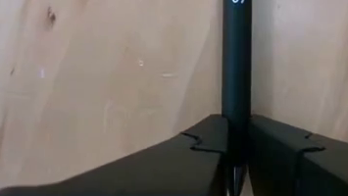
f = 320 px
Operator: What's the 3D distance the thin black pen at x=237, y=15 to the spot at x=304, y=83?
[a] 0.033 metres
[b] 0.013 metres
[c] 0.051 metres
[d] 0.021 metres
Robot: [a] 0.033 metres
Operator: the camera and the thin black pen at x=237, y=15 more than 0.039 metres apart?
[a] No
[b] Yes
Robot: [b] Yes
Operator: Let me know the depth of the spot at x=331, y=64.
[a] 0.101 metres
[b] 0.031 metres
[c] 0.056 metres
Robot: [a] 0.101 metres
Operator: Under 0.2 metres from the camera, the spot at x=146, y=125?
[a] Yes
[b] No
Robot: [a] Yes
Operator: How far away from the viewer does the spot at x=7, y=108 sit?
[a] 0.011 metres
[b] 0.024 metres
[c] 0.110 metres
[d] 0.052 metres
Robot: [c] 0.110 metres
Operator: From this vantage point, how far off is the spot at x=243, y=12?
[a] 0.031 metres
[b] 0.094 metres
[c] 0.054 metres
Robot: [b] 0.094 metres
